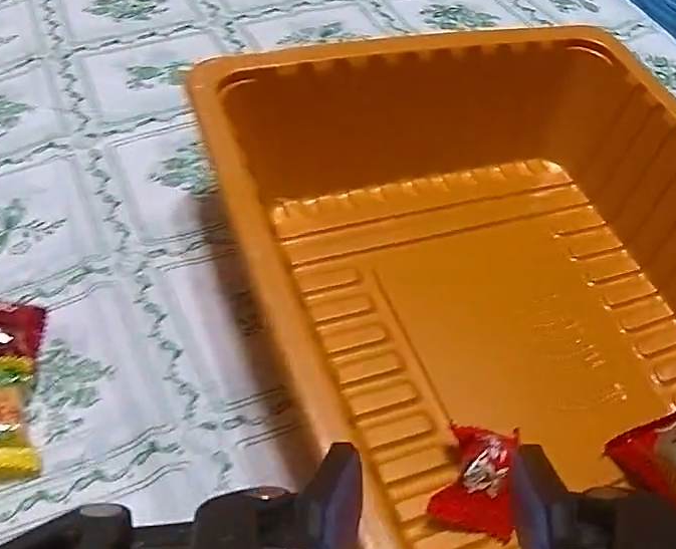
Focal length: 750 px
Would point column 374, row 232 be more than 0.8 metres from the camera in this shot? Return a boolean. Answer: False
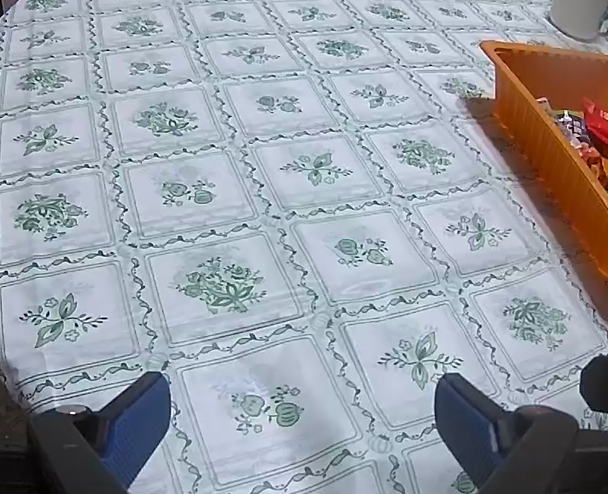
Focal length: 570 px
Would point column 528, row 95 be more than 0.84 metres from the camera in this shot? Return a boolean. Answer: False
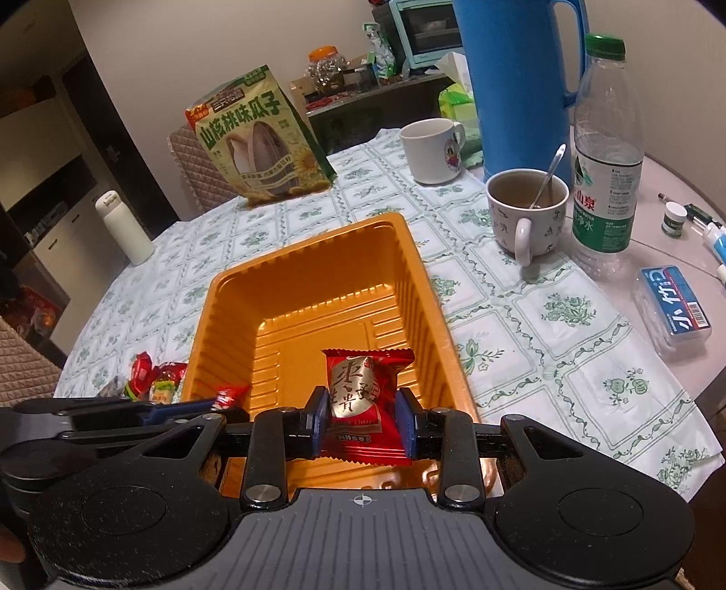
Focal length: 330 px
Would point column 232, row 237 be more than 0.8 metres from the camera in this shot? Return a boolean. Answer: False
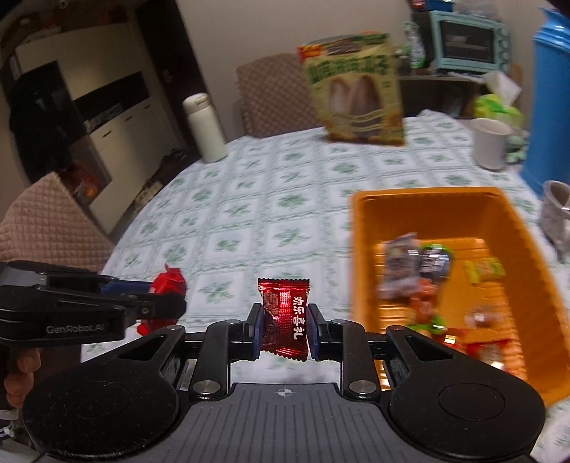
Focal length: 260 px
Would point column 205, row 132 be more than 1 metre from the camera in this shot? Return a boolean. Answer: False
